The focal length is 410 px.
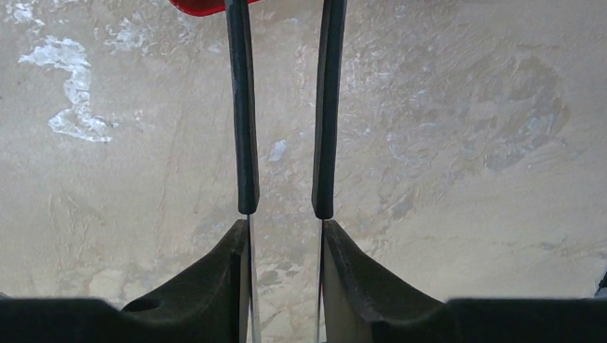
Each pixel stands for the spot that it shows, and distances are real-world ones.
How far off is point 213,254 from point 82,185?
17.7 centimetres

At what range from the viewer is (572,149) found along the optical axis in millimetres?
266

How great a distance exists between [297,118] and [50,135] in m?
0.140

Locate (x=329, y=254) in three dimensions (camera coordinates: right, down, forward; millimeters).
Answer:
(7, 23, 113)

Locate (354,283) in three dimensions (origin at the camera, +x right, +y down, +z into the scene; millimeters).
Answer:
(11, 24, 86)

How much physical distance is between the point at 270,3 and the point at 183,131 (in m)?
0.085

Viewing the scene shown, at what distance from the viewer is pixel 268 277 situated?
304mm

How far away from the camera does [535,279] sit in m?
0.338

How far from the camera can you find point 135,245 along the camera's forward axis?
275 mm

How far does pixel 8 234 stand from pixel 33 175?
5.6cm

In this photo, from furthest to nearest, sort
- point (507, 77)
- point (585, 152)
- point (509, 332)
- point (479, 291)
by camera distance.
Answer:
point (479, 291) → point (585, 152) → point (507, 77) → point (509, 332)

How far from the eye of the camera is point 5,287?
11.18 inches

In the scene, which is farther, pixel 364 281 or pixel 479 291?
pixel 479 291

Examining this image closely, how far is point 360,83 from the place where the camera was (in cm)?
22.6

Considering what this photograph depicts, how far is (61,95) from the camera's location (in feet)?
0.693

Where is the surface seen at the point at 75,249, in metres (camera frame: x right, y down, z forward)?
(-0.157, 0.054, 0.271)

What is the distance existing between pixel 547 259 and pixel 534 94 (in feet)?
0.513

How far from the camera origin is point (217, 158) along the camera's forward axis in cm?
24.2

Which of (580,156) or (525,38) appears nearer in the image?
(525,38)

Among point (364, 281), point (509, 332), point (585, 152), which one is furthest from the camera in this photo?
point (585, 152)

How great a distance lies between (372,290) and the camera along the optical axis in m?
0.083

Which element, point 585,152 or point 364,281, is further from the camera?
point 585,152

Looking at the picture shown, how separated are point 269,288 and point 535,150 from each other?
21.0cm
